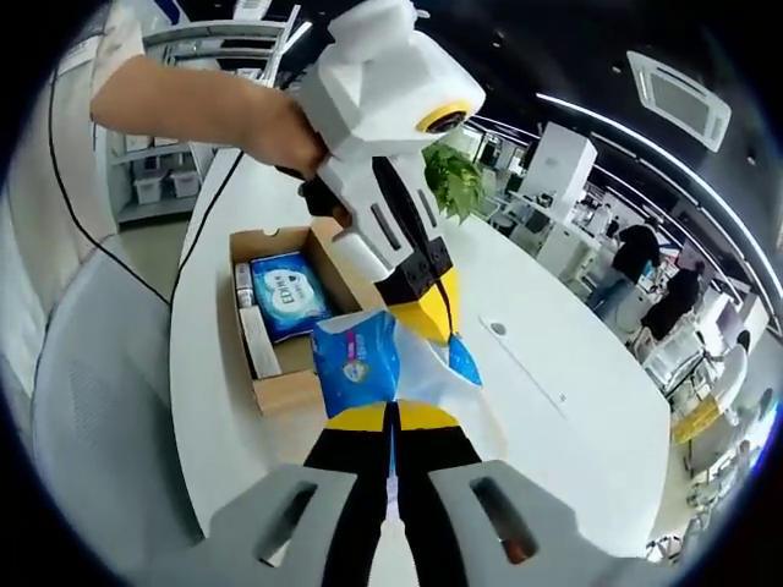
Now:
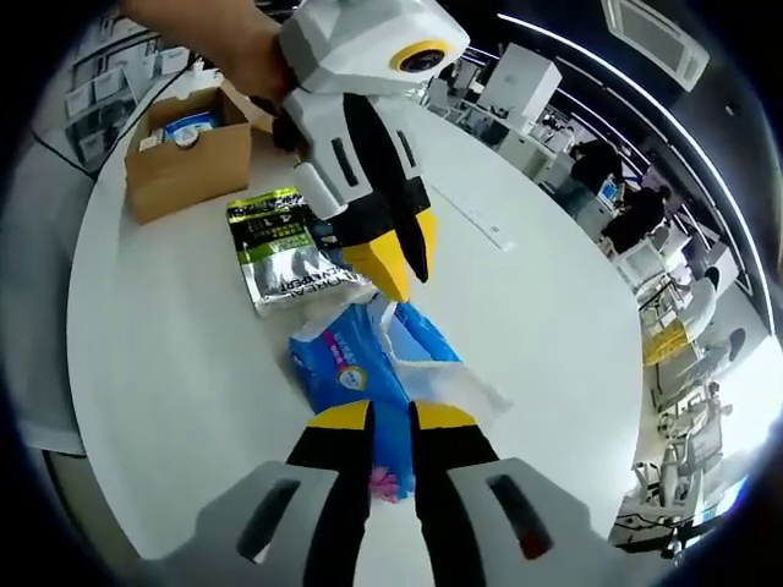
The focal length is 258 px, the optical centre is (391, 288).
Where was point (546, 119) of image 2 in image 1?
[584, 198]
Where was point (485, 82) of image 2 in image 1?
[527, 165]
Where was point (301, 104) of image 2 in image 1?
moved
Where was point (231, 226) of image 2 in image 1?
hidden
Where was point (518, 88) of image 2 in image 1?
[558, 171]
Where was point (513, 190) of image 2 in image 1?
[573, 332]
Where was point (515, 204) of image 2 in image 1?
[576, 353]
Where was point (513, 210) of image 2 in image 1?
[575, 364]
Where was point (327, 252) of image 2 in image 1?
hidden
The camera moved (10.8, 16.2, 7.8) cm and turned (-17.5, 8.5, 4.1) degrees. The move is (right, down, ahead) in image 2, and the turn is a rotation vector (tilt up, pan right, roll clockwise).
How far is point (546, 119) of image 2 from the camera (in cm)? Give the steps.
Match in image 1: (584, 198)
Lens distortion: too large to triangulate
Depth ≈ 416.4 cm
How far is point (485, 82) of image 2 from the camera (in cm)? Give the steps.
Match in image 1: (527, 165)
Lens distortion: too large to triangulate
Depth ≈ 379.6 cm
